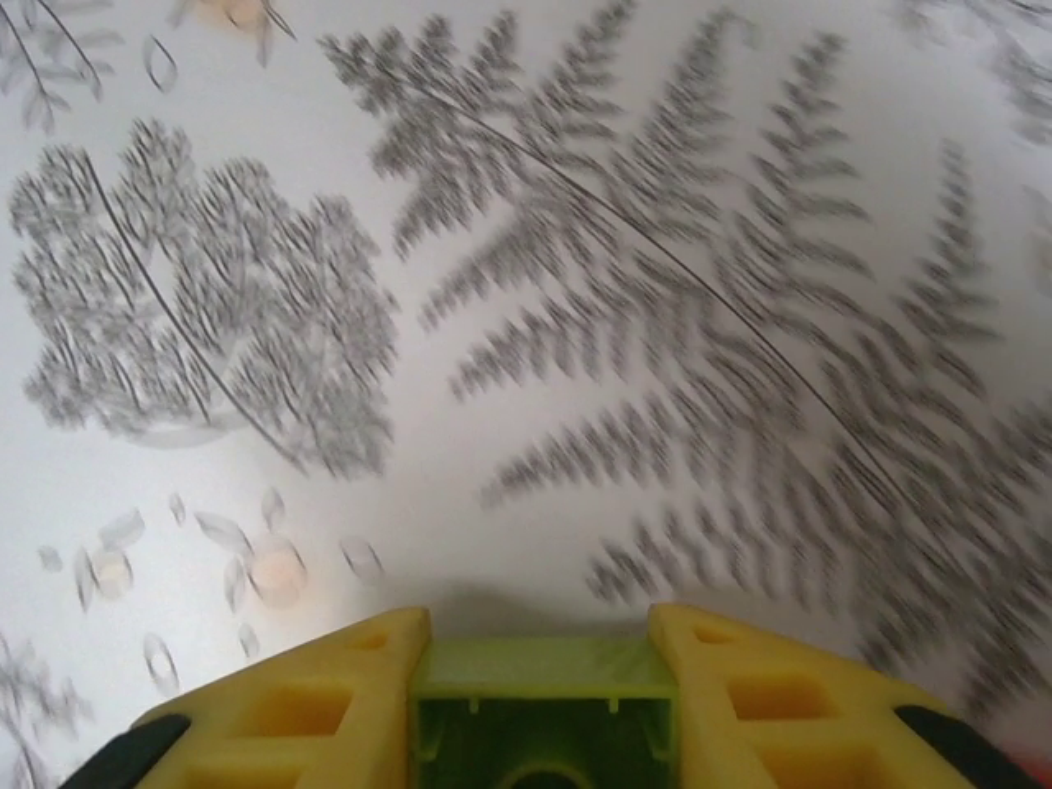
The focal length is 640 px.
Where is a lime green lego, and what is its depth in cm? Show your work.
Pixel: (510, 714)
Edges: (411, 713), (676, 713)
Apparent size = 676 - 411 = 265 px
Real size ≈ 3.2 cm
Depth = focal length × real size / apparent size = 640 × 3.2 / 265 = 7.7 cm
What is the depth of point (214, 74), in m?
0.11
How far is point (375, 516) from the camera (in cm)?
10.2
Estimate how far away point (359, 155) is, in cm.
10.9
